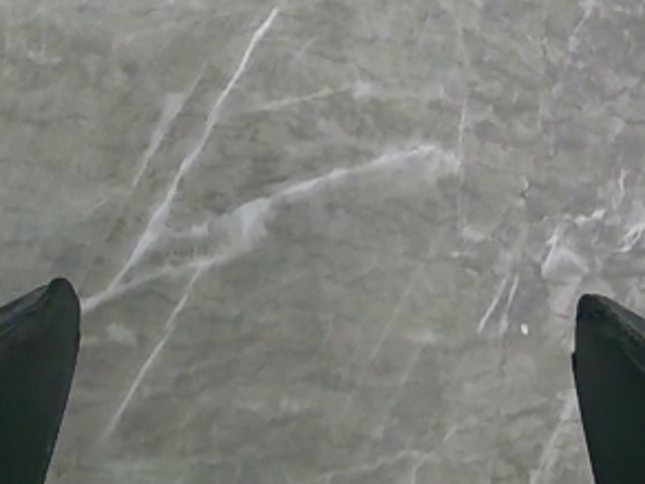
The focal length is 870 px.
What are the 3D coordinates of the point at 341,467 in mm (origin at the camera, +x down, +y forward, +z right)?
(74, 287, 6)

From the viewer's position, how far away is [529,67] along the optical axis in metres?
0.35

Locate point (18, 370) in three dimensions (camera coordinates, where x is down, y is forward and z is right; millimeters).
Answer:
(18, 127, -44)

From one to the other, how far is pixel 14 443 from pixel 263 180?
16.9cm

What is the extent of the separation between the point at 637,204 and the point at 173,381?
22.3cm

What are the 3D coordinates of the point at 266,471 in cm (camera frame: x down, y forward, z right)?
(7.2, 27.4, -1.7)

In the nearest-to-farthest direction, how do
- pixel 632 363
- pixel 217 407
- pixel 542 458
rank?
pixel 632 363 < pixel 217 407 < pixel 542 458

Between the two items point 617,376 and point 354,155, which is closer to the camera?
point 617,376

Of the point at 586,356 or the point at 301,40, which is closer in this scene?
the point at 586,356

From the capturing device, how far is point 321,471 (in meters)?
0.28

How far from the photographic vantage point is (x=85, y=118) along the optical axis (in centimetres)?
25.9

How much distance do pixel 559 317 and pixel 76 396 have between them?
0.626 ft

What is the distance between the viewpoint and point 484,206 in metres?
0.33

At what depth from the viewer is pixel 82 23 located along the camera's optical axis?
10.33 inches

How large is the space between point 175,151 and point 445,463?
144mm

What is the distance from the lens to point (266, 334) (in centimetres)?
28.0

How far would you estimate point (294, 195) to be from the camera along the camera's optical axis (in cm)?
29.1

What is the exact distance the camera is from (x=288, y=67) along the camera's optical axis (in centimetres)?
29.6

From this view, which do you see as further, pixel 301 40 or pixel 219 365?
pixel 301 40

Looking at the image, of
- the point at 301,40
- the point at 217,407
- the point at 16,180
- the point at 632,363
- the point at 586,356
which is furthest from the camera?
the point at 301,40

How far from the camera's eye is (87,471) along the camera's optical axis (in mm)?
248

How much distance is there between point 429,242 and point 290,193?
0.192 ft

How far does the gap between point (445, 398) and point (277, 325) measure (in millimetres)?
72
